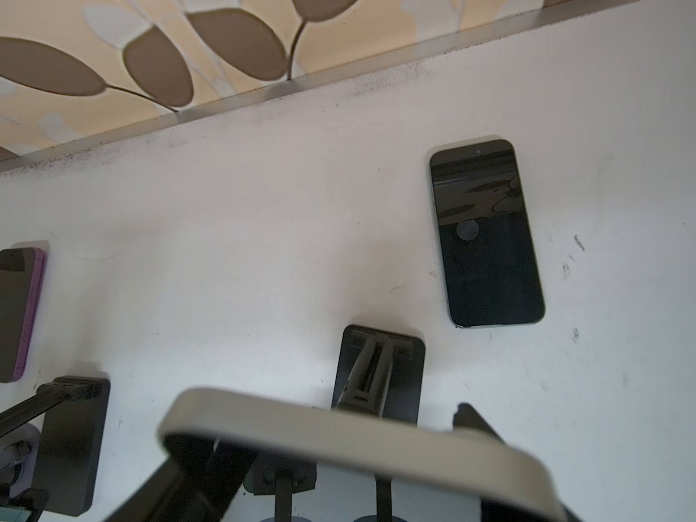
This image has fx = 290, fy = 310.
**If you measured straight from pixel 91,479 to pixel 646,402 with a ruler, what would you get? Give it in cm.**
~48 centimetres

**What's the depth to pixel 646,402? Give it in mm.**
~213 millimetres

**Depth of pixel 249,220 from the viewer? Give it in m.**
~0.31 metres

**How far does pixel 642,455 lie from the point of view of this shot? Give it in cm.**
~21 centimetres

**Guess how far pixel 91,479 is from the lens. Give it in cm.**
~29 centimetres

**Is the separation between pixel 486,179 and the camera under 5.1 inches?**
Nope

